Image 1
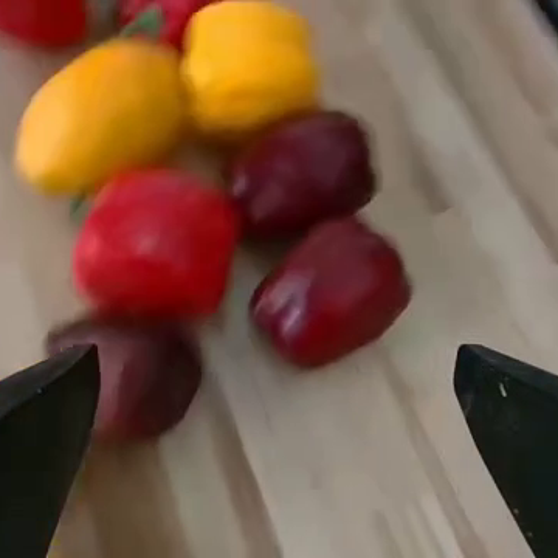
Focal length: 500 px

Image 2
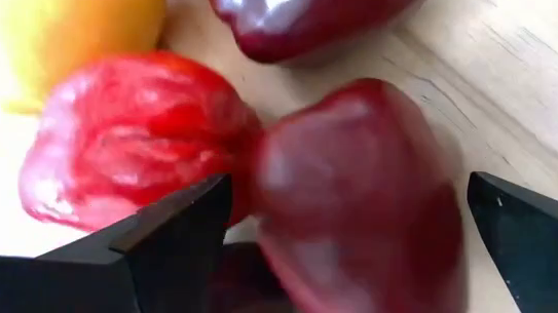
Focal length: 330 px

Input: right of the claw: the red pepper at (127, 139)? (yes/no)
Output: no
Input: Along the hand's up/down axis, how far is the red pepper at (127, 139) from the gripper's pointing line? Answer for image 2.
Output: 2 cm up.
